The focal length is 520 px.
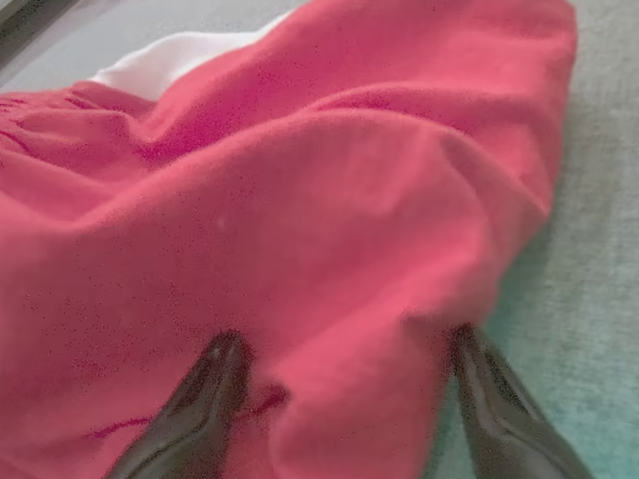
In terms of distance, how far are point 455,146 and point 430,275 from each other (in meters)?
0.026

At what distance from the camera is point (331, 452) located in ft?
0.281

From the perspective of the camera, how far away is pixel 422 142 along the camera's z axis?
98 mm

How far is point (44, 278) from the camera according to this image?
0.095m

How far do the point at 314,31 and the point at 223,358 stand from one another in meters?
0.078

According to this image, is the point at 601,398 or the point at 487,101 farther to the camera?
the point at 487,101

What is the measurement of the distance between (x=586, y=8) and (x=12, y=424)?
0.658ft

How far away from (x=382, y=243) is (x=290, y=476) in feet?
0.148

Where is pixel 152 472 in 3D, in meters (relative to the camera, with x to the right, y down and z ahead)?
(-0.024, 0.034, 0.072)

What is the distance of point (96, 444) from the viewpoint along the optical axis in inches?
4.04

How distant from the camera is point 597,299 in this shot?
0.104 metres

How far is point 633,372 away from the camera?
0.301ft

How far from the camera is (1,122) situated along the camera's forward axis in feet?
0.404

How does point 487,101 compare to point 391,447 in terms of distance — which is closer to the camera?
point 391,447

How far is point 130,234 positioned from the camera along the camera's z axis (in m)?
0.096

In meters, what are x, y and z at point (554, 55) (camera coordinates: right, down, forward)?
(0.053, -0.041, 0.119)

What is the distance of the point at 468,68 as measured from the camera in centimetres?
12.1

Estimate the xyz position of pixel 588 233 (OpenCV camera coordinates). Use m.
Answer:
(0.061, -0.001, 0.115)

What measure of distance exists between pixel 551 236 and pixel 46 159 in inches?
4.58
